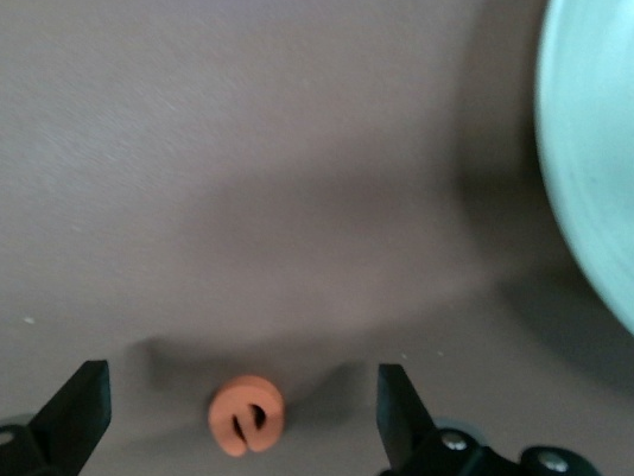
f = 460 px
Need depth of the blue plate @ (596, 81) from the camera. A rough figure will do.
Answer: I'd say 141 millimetres.
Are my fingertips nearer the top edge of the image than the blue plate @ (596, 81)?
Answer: No.
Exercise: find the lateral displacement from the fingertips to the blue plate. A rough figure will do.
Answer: Roughly 109 millimetres to the right.
